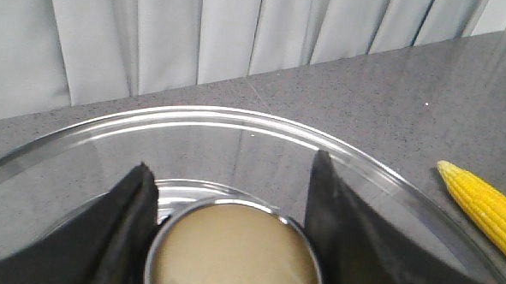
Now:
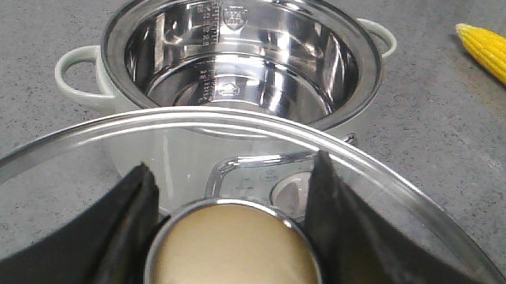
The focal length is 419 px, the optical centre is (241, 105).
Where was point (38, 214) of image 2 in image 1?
out of view
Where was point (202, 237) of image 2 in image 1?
moved
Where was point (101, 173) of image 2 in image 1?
out of view
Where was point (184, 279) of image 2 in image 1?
moved
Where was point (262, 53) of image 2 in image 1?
hidden
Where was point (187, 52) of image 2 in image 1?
hidden
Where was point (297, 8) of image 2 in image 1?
hidden
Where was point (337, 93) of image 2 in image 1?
out of view
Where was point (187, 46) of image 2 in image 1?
hidden
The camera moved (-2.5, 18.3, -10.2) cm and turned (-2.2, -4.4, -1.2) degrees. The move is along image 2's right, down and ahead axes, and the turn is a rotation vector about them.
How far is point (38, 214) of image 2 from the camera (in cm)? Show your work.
In image 1: out of view, so can't triangulate
Estimated depth ≈ 36.6 cm
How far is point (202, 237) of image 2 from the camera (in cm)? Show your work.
In image 1: it moved, so can't triangulate
Estimated depth ≈ 9.8 cm
